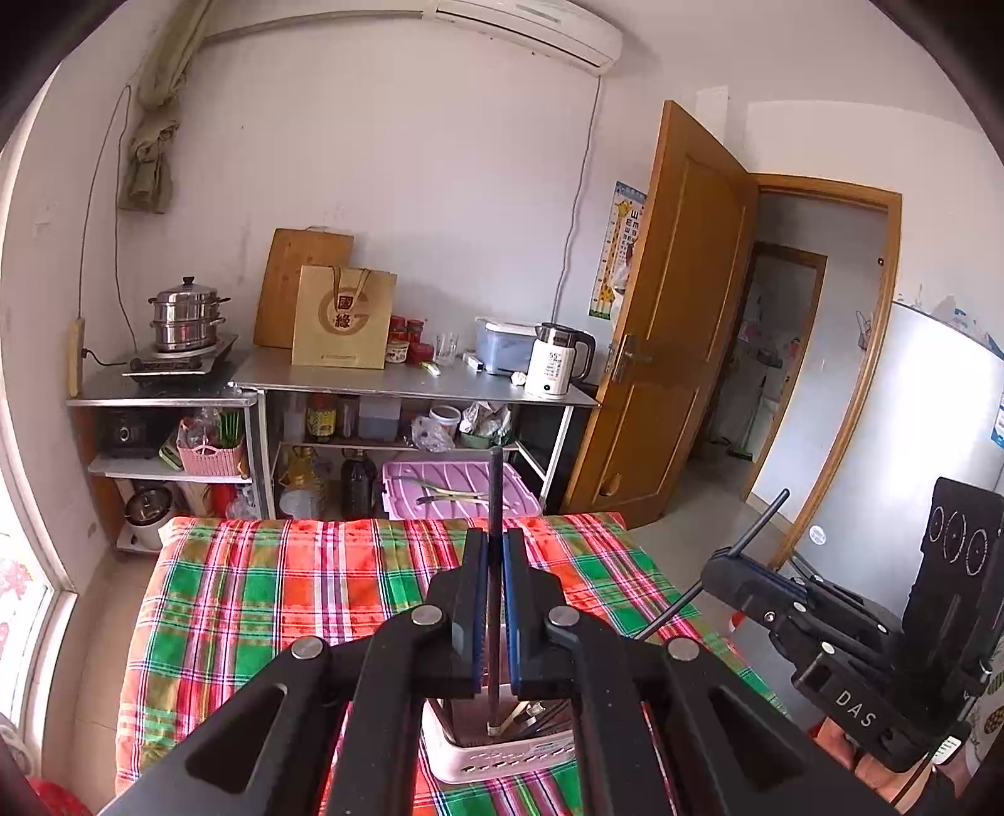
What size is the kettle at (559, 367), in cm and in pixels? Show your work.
True size ≈ 23.9 cm
Opposite edges: (554, 396), (568, 327)
Size in pixels = √((568 − 554)² + (396 − 327)²) = 70 px
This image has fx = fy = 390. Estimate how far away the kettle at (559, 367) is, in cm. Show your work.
Depth = focal length × true size ÷ size in pixels = 390 × 23.9 ÷ 70 = 133.2 cm
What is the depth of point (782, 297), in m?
2.569
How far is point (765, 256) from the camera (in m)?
2.427
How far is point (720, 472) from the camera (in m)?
3.018
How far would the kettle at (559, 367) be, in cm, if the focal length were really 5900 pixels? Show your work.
Depth = focal length × true size ÷ size in pixels = 5900 × 23.9 ÷ 70 = 2014.4 cm
